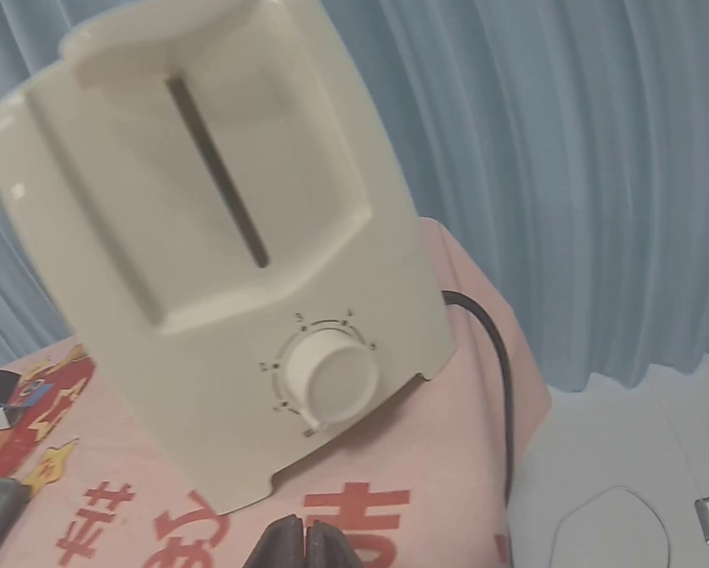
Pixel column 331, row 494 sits 108 millimeters from the camera.
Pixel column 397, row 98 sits 678 millimeters from the camera.
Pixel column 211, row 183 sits 96 millimeters from the camera.
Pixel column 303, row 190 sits 112 millimeters from the camera.
